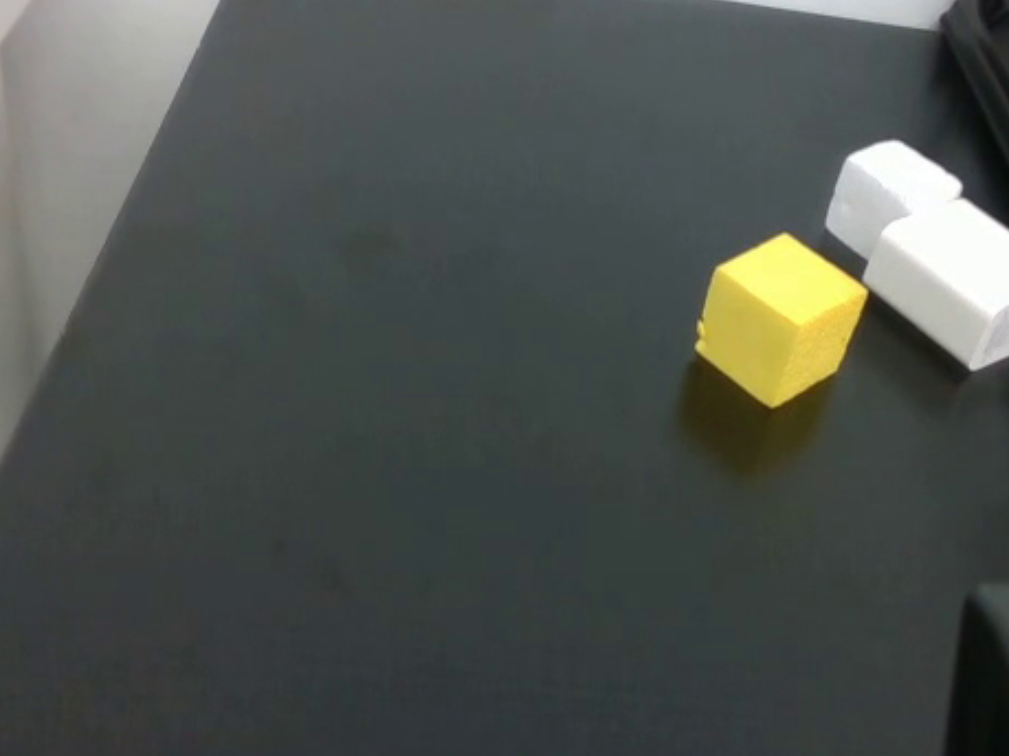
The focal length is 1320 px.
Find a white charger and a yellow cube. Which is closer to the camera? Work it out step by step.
White charger: pixel (950, 267), depth: about 46.6 cm
Yellow cube: pixel (779, 321), depth: about 42.1 cm
Compare the depths: 42.1 < 46.6
Answer: yellow cube
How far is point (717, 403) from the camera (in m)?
0.435
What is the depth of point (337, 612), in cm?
34.8
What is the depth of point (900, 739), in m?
0.343
